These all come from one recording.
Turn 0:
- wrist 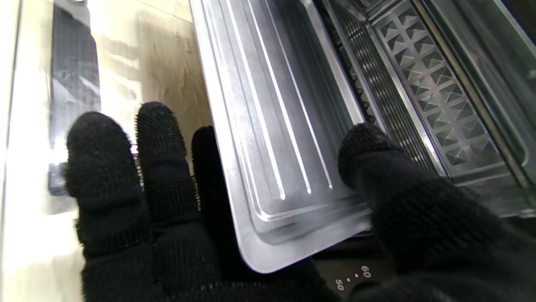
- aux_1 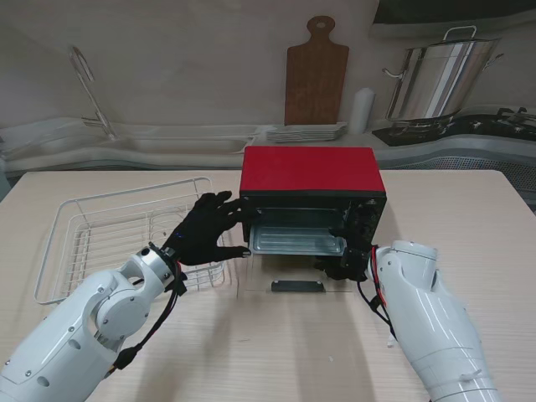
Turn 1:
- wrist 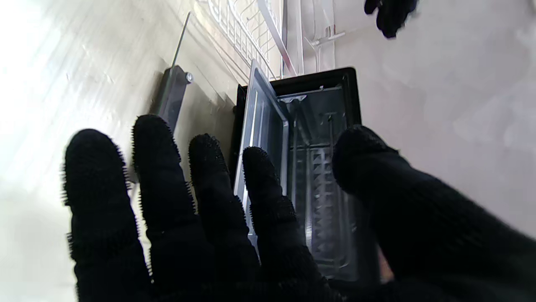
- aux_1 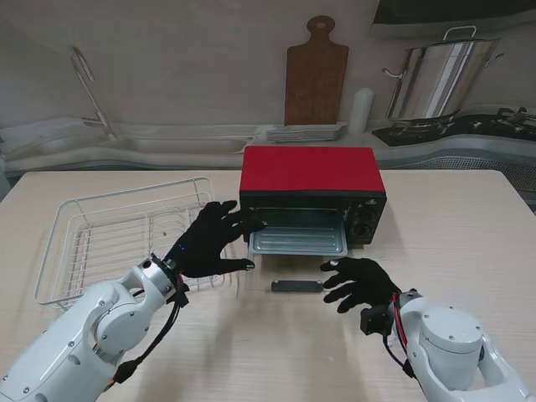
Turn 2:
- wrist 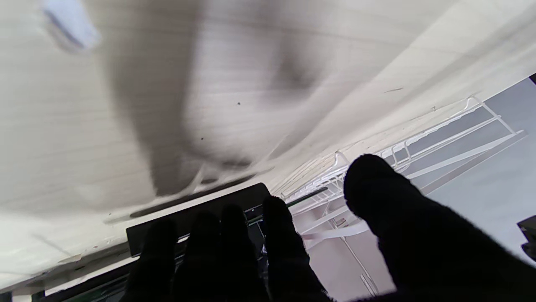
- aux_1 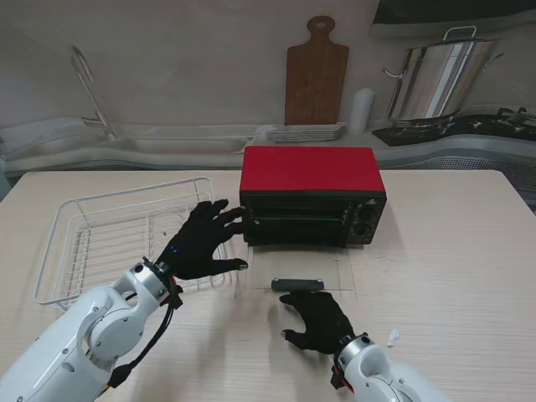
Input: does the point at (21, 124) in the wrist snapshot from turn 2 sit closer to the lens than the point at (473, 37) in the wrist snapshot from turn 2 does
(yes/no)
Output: yes
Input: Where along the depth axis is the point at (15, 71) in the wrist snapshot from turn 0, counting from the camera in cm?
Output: 11.9
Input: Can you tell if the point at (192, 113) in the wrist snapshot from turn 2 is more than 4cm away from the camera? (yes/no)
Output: yes
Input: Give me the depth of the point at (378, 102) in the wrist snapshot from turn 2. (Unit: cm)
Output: 17.7
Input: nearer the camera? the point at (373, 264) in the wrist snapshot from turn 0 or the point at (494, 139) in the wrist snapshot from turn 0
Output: point at (373, 264) in the wrist snapshot from turn 0
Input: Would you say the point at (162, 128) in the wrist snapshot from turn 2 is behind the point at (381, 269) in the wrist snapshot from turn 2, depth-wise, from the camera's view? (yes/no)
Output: no
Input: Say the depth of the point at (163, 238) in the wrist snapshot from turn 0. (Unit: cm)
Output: 7.2
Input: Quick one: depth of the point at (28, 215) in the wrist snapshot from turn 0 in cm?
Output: 10.4
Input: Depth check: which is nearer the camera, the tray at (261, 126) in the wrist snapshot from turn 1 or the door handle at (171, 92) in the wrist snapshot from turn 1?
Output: door handle
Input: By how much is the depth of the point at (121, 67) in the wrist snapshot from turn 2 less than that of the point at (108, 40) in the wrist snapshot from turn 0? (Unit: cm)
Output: 10.9
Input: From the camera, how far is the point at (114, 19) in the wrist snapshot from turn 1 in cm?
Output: 18.5
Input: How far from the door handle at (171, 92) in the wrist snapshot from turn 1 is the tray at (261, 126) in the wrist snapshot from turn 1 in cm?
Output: 12.1
